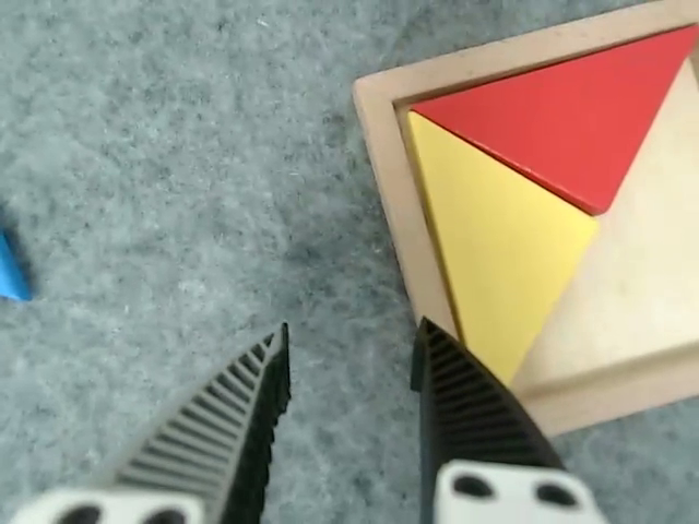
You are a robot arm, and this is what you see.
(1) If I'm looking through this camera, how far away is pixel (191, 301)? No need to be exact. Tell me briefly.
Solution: Roughly 0.15 metres from the viewpoint.
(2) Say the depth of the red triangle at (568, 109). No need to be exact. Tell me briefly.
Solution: It's roughly 0.15 metres from the lens.
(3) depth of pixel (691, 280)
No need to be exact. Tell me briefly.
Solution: Roughly 0.15 metres.
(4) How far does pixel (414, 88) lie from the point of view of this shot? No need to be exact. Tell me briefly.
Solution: I'd say 0.15 metres.
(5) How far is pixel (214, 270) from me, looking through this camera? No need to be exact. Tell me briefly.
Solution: Depth: 0.15 metres.
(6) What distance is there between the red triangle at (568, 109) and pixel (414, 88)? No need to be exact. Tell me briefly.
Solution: Around 0.05 metres, point to point.
